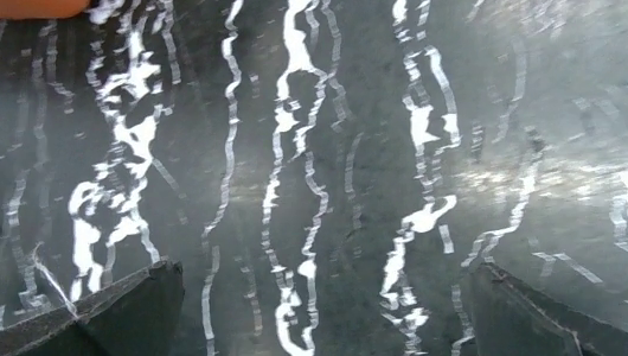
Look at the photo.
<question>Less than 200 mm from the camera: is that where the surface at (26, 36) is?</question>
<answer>No.</answer>
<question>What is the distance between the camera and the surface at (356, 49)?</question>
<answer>Approx. 233 mm.</answer>
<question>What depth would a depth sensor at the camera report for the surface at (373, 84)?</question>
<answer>Approx. 226 mm.</answer>
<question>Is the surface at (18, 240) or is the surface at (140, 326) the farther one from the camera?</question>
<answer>The surface at (18, 240).</answer>
